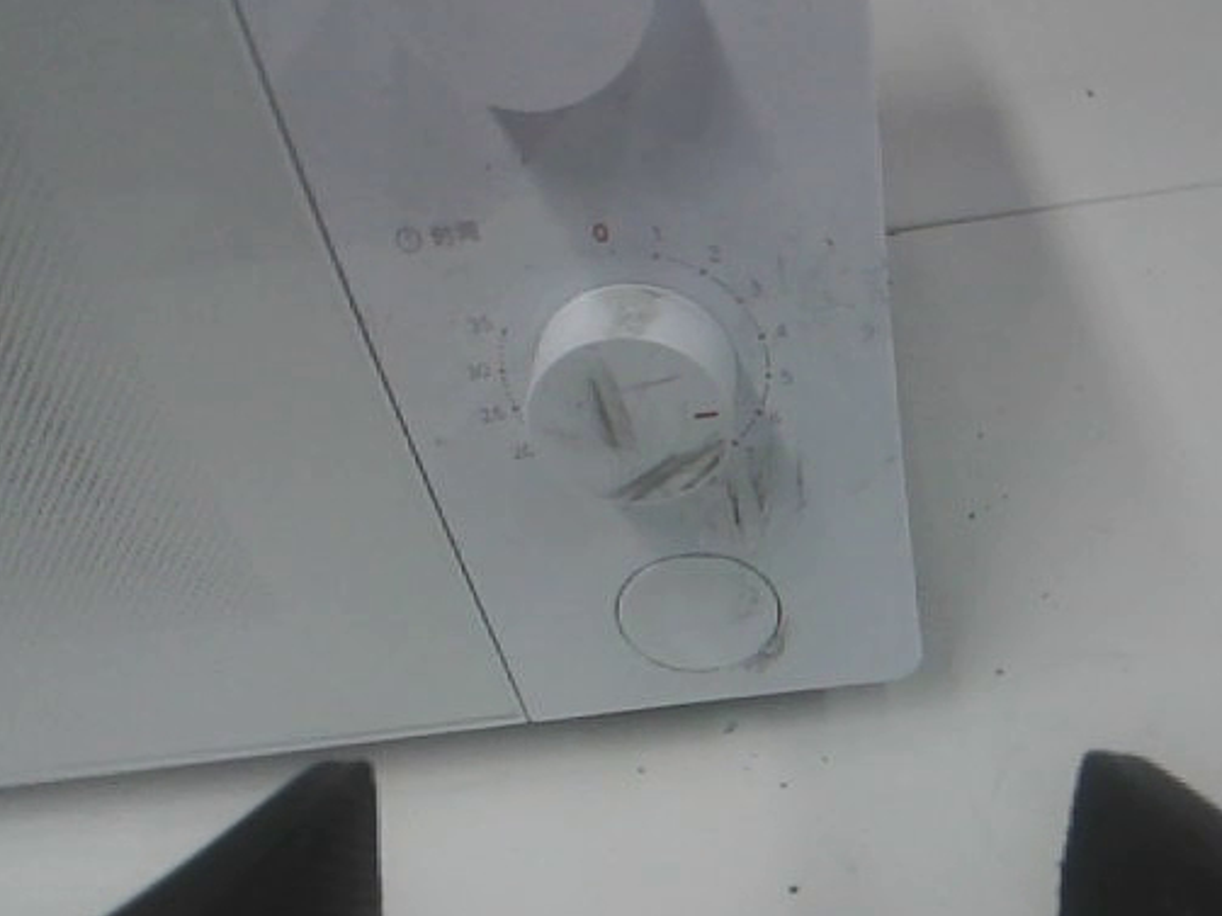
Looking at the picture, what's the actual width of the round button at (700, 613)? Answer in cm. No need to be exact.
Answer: 4 centimeters
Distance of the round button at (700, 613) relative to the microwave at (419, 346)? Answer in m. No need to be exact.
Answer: 0.08 meters
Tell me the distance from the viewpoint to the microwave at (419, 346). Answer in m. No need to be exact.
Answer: 0.22 meters
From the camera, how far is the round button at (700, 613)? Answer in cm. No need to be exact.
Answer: 26 centimeters
